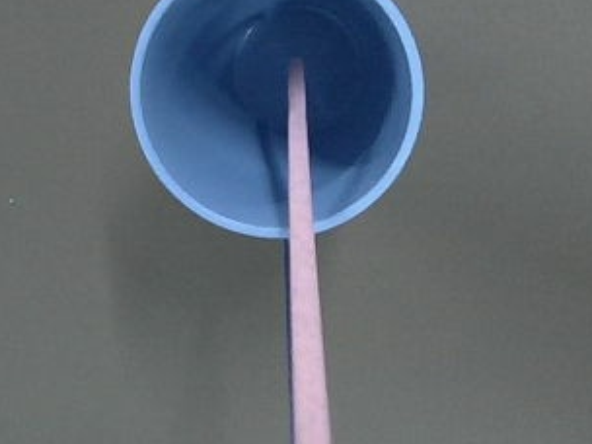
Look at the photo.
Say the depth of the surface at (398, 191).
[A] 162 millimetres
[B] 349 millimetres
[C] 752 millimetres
[B]
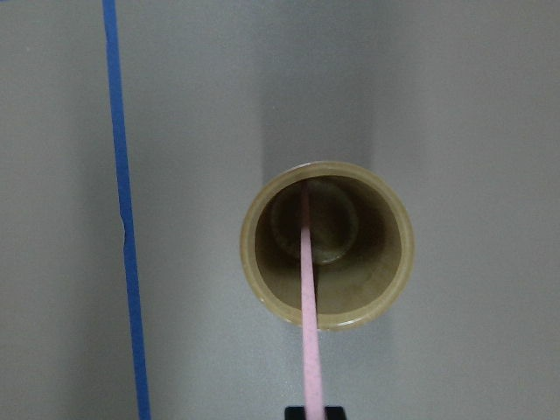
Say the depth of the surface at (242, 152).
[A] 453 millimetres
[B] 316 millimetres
[B]
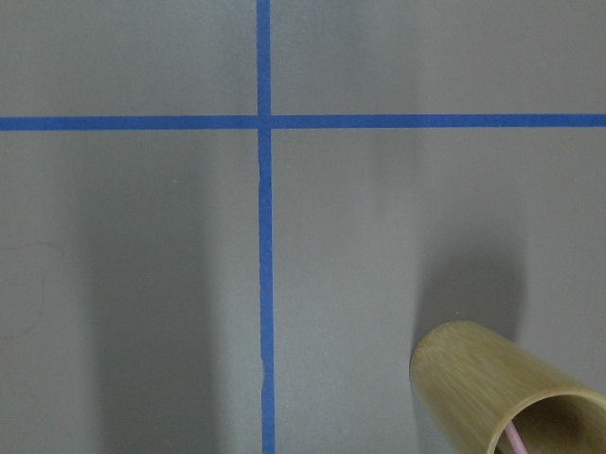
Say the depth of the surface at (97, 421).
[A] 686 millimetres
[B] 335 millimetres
[B]
